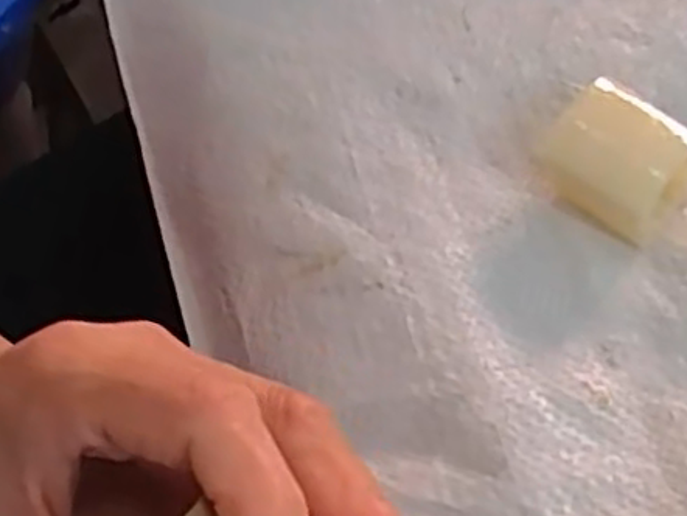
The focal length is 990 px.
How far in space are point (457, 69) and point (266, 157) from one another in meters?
0.074

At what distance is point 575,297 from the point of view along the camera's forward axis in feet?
1.014

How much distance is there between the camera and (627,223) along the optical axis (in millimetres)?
320

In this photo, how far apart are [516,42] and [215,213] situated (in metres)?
0.123

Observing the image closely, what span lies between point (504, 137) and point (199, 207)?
10.9cm

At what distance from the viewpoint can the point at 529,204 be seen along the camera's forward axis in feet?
1.072

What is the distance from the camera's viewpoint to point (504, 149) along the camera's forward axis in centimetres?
33.4

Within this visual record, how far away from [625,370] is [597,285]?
0.028 m

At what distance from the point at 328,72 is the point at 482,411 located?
131 mm

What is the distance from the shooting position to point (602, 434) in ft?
0.943

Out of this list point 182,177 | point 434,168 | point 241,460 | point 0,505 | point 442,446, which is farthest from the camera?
point 182,177

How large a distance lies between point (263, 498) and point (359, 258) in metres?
0.140

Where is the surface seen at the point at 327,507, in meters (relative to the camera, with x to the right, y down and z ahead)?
(-0.003, 0.047, 0.193)

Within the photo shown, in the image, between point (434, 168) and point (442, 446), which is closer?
point (442, 446)

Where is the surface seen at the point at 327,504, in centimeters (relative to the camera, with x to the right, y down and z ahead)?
(-0.3, 4.7, 19.3)

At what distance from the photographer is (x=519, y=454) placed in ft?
0.924

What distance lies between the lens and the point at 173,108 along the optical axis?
0.379m

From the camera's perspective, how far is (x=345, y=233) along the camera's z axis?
31.7 centimetres

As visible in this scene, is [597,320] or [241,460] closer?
[241,460]

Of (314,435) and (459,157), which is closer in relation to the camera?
(314,435)

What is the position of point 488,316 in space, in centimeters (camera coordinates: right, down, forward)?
(4.4, 1.7, 30.2)

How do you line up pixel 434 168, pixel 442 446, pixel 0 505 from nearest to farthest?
pixel 0 505 < pixel 442 446 < pixel 434 168

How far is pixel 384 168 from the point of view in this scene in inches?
12.97
